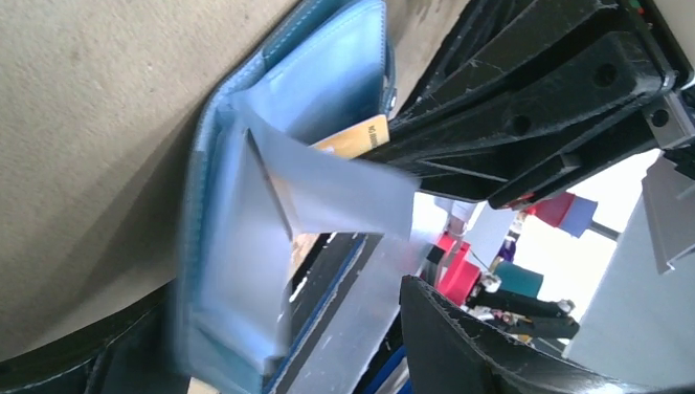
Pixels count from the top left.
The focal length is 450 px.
Let me know the depth of the holder seen at 225,279. (Unit: cm) Number only.
=> 12.4
What's the camera-distance offset of the spot at pixel 412,123 beyond the spot at pixel 210,181, in cm? Number only.
=> 6.9
Judging from the image, how far is the spot at pixel 533,158 from the holder seen at 225,279, in cm? Number only.
=> 14.4
Out of the spot at pixel 533,158 and the spot at pixel 29,0, which one is the farther away?
=> spot at pixel 533,158
From where the camera is, is the spot at pixel 596,210 the more distant one compared to the spot at pixel 50,386?
=> Yes.
camera to the spot at pixel 96,88 distance pls
(Unit: cm) Number only.
=> 10.1
Judging from the image, how far is the spot at pixel 412,123 from the spot at pixel 210,181, in cm? Number only.
=> 10.0
